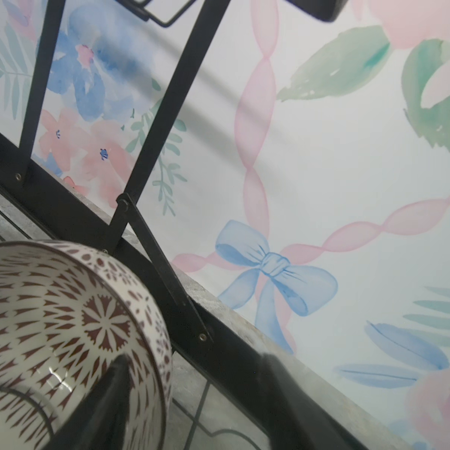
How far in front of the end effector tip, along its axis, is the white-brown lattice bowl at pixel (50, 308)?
5.1 cm.
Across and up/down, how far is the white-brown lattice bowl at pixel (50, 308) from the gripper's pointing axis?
Left 8.3 cm and down 2.0 cm.
